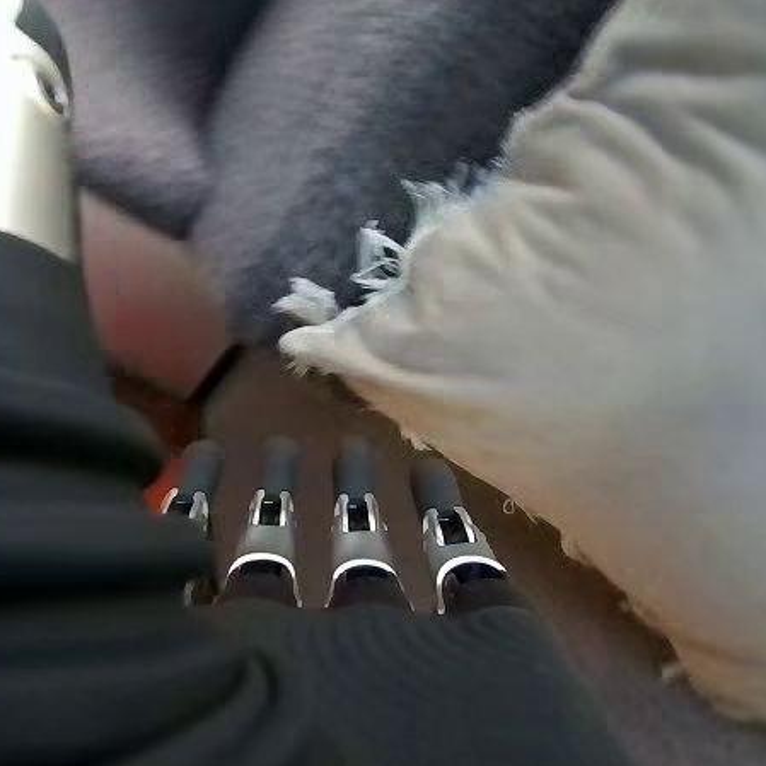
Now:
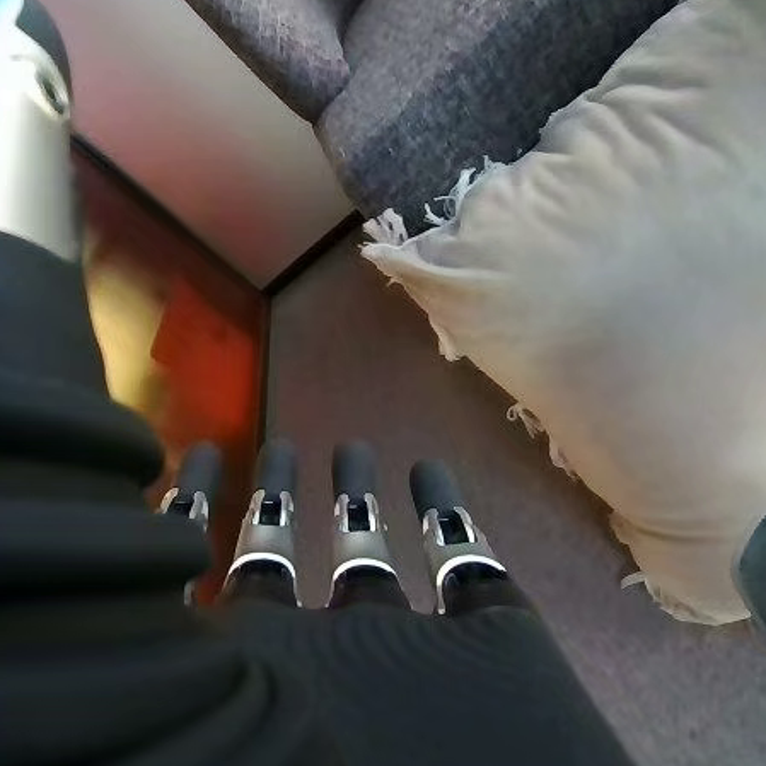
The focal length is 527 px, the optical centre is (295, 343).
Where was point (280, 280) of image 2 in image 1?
[204, 381]
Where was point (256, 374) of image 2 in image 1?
hidden
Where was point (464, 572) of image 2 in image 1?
on the gripper
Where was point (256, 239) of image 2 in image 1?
[168, 344]
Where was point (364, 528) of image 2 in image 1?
on the gripper
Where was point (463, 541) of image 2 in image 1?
on the gripper
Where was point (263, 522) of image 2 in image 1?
on the gripper
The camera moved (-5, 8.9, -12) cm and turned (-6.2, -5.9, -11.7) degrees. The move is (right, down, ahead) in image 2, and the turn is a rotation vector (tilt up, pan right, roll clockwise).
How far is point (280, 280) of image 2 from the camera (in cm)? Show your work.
Match in image 1: (204, 381)
Lens distortion: small
With the camera's turn undone = (204, 381) rotated by (6.2, 5.9, 11.7) degrees = (259, 311)
Shift in y = 311 - 280 = 31 px
Pixels from centre = 311 - 343 = -32 px
Depth = (focal length * move down - pixels from centre * move ahead) / shift = (527 * 8.9 - (-32) * (-12)) / 31 = (4690.3 - 384) / 31 = 4306.3 / 31 = 138.9 cm
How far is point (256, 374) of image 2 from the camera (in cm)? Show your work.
Match in image 1: hidden, so can't triangulate
Depth by eye ≈ 119.7 cm
